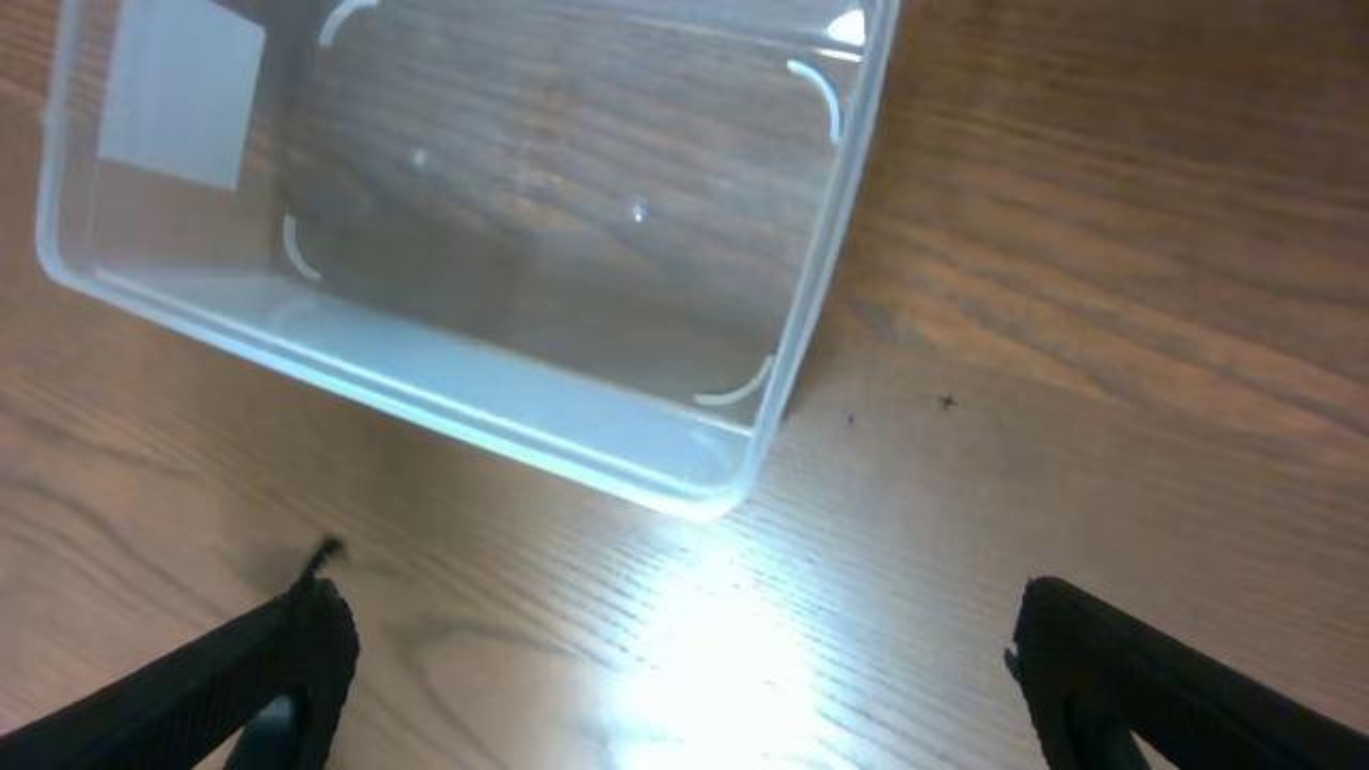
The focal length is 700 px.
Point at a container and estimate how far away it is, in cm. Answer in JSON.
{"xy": [478, 204], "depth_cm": 33.4}
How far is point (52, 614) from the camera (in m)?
0.445
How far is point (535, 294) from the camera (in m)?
0.326
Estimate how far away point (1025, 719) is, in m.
0.268
